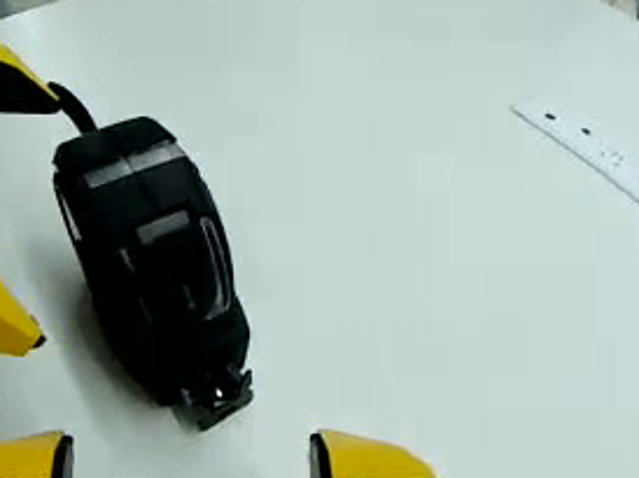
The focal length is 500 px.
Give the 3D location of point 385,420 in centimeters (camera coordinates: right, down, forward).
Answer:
(2.9, 7.1, 18.5)

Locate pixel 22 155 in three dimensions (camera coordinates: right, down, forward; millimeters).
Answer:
(-187, -53, 270)

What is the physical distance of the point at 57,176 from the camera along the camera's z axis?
151 millimetres

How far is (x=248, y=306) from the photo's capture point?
215mm

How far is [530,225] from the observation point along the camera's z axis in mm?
275

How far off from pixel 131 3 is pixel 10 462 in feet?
1.69

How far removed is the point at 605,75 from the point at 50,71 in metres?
0.56

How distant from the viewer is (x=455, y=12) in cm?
52.1

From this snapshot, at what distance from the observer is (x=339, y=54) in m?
0.40

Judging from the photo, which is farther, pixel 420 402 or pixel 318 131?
pixel 318 131

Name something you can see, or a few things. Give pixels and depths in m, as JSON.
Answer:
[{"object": "unpinned black rubbery tape measure", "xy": [148, 257], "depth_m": 0.139}]

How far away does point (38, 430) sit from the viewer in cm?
15.8

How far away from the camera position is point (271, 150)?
0.970 feet

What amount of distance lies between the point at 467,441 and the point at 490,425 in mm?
13

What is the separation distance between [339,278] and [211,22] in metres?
0.32

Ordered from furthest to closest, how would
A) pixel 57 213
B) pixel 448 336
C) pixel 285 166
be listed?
pixel 285 166, pixel 57 213, pixel 448 336

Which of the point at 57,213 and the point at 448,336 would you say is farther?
the point at 57,213

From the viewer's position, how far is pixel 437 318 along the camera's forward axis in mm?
222
